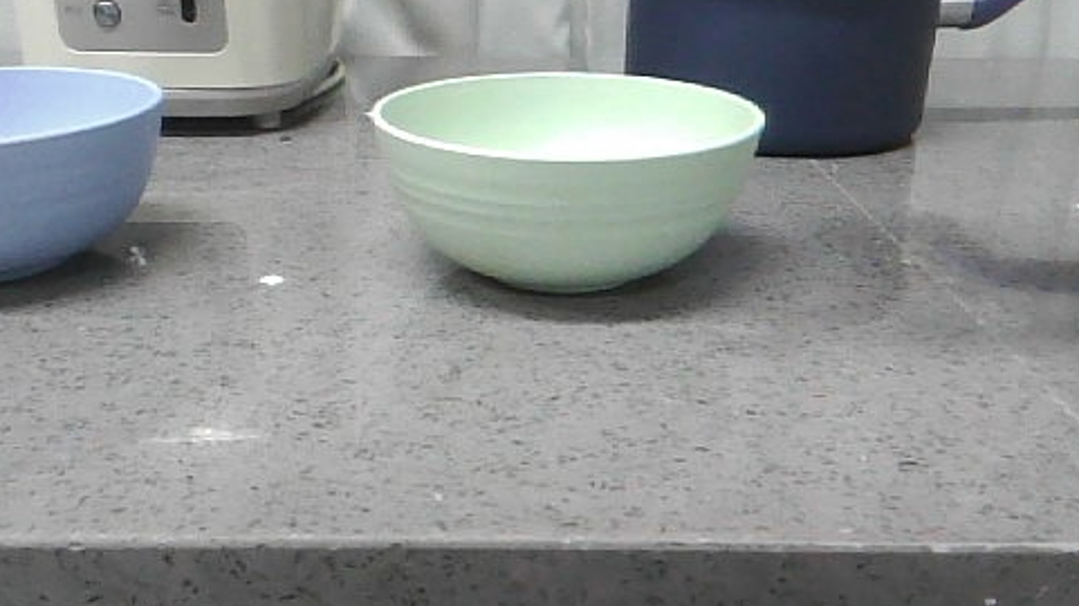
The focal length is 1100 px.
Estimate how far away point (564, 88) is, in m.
0.442
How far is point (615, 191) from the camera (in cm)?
32.6
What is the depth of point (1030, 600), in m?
0.248
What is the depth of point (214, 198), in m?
0.586
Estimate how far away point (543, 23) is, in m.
0.819
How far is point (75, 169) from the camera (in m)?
0.355
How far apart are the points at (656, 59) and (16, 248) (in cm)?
33.3
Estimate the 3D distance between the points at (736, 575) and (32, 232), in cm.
24.9
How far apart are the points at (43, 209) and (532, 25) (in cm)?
53.4
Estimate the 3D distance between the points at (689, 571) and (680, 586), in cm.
0.5
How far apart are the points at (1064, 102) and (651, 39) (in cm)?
48.2
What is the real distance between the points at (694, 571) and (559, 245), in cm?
12.7
